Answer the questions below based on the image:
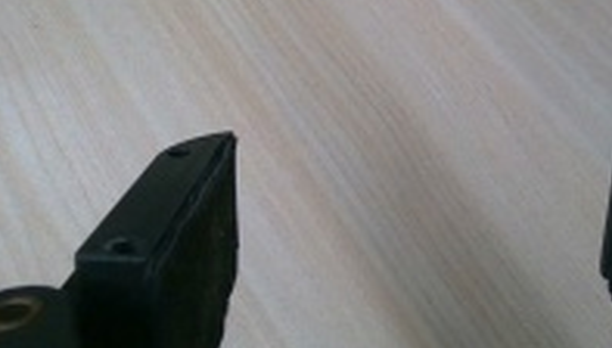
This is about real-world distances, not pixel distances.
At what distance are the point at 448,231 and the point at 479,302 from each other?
0.70 inches

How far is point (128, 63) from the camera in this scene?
18.6cm

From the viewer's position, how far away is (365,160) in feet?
0.551

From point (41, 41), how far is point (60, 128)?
27mm

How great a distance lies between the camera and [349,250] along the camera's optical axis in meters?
0.165

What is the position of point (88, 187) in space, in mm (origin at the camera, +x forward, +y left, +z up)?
(181, 56, -3)

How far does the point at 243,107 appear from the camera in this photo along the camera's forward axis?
177 mm

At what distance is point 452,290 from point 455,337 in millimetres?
11

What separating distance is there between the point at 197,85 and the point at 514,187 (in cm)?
8.6

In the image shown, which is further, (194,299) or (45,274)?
(45,274)

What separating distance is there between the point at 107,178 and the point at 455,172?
0.294 ft

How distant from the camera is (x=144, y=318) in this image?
72mm

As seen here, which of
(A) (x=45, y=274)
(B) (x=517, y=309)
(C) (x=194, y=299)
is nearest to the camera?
(C) (x=194, y=299)

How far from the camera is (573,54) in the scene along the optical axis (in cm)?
16.2

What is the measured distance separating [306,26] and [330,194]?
0.045m

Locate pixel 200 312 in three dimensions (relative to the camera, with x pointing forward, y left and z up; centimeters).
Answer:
(8.8, 1.3, -1.7)

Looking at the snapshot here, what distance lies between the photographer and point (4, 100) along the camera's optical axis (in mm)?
191

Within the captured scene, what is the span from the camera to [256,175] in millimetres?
173

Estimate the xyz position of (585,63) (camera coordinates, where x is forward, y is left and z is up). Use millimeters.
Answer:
(161, -69, 27)

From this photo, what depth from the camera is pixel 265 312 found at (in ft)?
0.544

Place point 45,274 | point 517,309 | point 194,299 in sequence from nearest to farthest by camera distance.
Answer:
point 194,299, point 517,309, point 45,274

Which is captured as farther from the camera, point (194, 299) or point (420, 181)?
point (420, 181)

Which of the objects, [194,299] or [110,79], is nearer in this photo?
[194,299]
